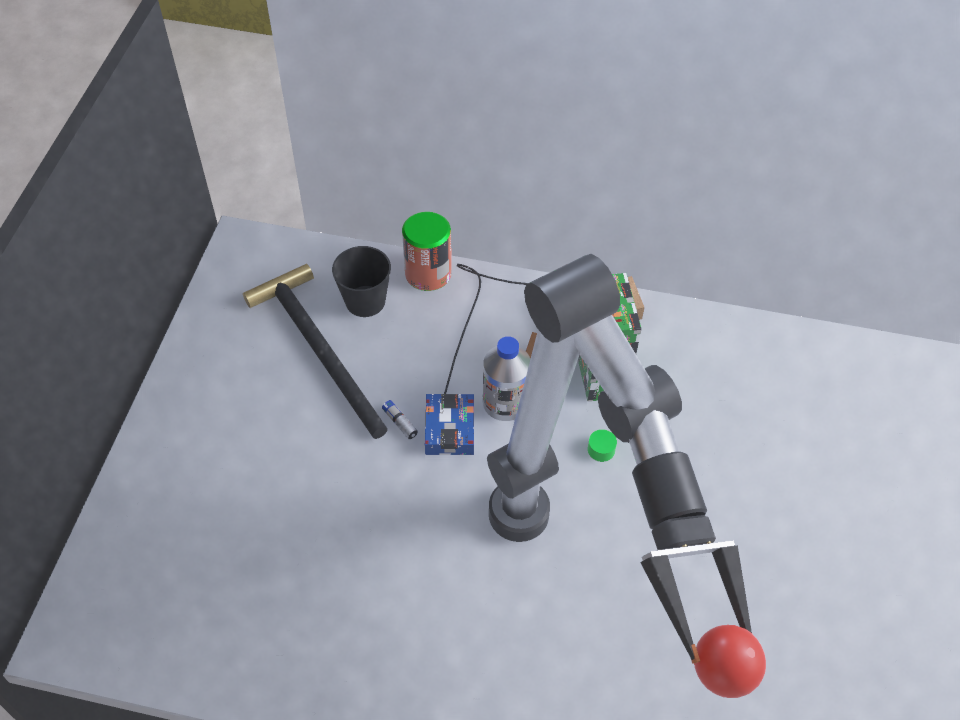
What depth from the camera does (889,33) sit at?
1.720 meters

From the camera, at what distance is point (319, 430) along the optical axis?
1.639 meters

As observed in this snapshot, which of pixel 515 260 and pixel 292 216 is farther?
pixel 292 216

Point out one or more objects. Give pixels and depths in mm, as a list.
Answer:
- cup (362, 275): 1773 mm
- battery (399, 419): 1630 mm

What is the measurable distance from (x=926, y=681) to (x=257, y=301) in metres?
1.081

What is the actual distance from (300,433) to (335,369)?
0.108 meters

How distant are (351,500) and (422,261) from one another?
0.387 meters

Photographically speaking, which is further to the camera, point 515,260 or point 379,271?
point 515,260

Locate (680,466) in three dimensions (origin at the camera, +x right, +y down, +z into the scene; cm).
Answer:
(21.2, 11.3, 120.2)

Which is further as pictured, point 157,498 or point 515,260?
point 515,260

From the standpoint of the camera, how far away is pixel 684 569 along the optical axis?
1518 millimetres

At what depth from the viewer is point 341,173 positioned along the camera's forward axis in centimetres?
223.9

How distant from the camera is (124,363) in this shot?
65.17 inches

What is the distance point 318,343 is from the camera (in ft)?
5.567

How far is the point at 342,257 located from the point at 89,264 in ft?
1.265

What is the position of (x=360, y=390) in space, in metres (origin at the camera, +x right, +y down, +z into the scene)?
(-0.174, 0.044, 1.655)

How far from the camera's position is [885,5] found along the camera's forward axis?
168.4 cm

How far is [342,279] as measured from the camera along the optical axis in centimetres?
174.8
